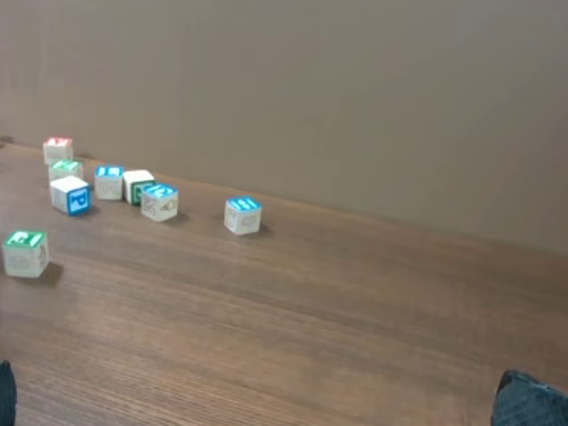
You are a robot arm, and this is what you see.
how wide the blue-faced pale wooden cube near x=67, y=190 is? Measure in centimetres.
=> 4.1 centimetres
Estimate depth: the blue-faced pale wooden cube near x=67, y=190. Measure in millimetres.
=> 540 millimetres
